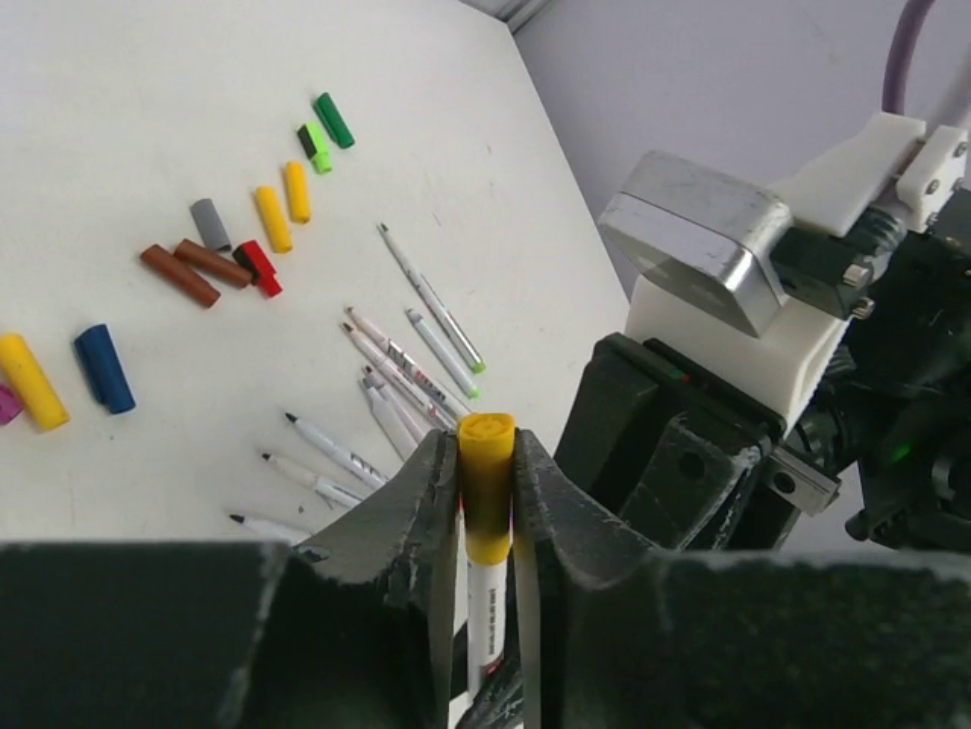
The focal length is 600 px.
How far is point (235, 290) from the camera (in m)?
0.343
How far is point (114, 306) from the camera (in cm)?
29.1
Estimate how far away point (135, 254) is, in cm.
30.8
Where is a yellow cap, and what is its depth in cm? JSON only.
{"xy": [487, 433], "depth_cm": 12.4}
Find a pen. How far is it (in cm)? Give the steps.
Position in the image: (419, 281)
Edges: (380, 223), (481, 371)
Span in pixels = √((481 - 380)² + (371 - 223)²) = 179 px
Real span ≈ 13.5 cm
Depth = focal length · real span / span in pixels = 600 · 13.5 / 179 = 45.3 cm
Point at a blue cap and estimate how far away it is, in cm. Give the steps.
Position in the image: (96, 348)
Edges: (88, 330), (119, 414)
Span in pixels = √((119 - 88)² + (414 - 330)²) = 90 px
Real span ≈ 4.1 cm
Depth = focal length · real span / span in pixels = 600 · 4.1 / 90 = 27.3 cm
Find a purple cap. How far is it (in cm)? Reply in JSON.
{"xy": [11, 406], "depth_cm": 24.0}
